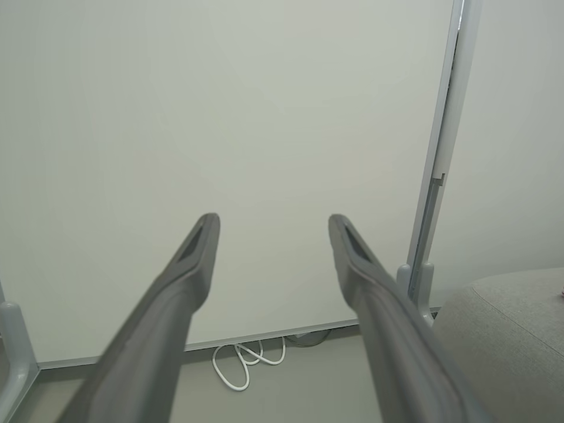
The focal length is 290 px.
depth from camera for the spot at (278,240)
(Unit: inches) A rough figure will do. 28 inches.
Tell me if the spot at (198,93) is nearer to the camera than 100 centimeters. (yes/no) Yes.
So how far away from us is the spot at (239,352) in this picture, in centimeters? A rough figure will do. 80 centimeters.
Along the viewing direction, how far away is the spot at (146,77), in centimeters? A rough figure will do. 53 centimeters.
